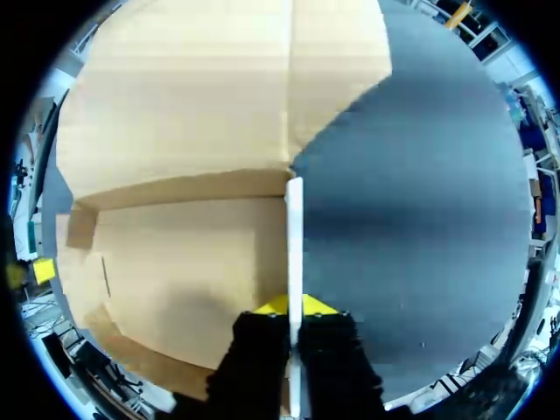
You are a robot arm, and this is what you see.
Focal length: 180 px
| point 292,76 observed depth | 0.102 m. |
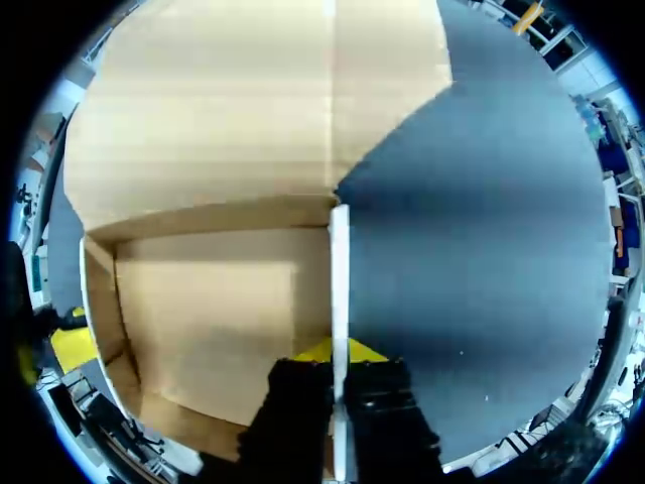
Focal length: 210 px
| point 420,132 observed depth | 0.103 m. |
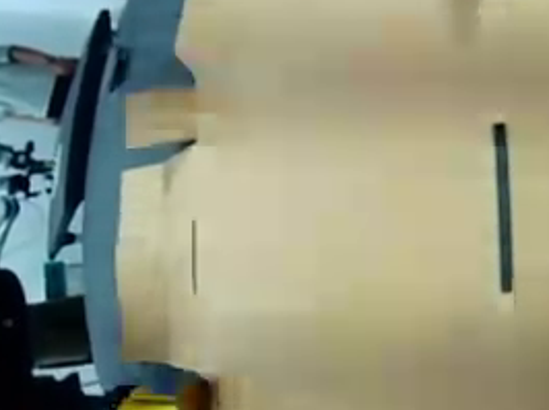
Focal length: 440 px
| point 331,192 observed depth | 0.152 m. |
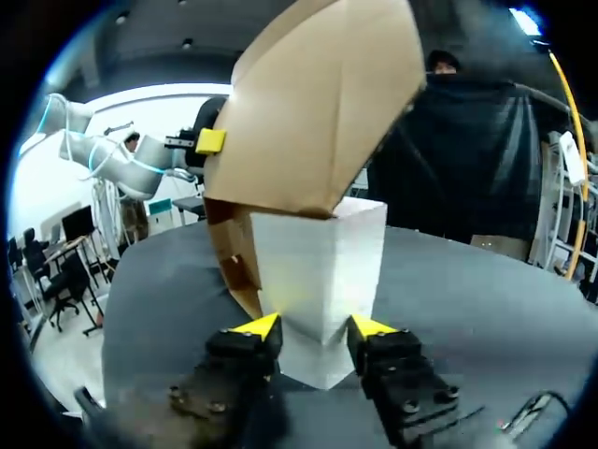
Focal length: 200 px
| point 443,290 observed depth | 0.234 m. |
